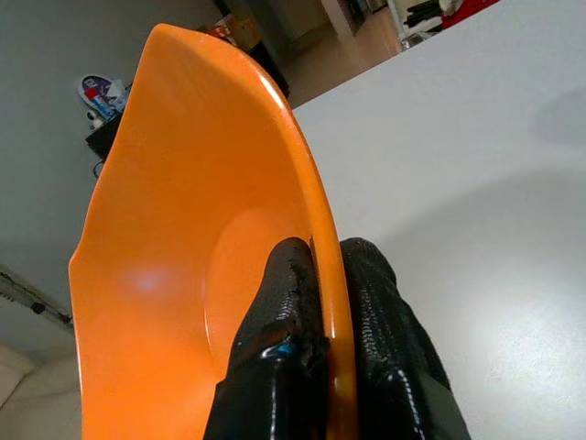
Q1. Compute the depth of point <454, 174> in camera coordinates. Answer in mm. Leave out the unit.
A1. 335

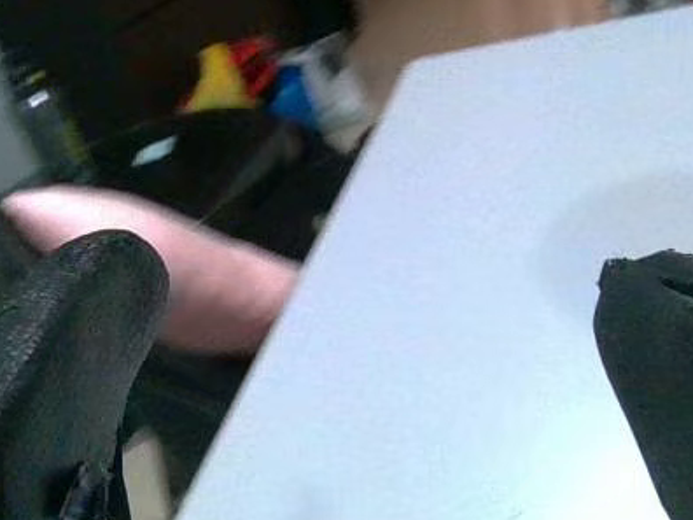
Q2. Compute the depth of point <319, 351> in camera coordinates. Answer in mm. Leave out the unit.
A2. 375

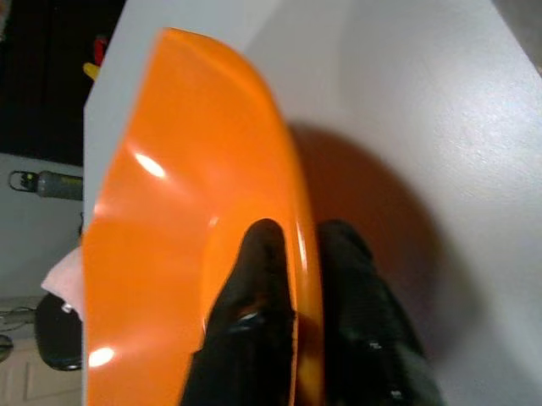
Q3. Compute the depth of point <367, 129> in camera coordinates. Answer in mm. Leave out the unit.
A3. 131

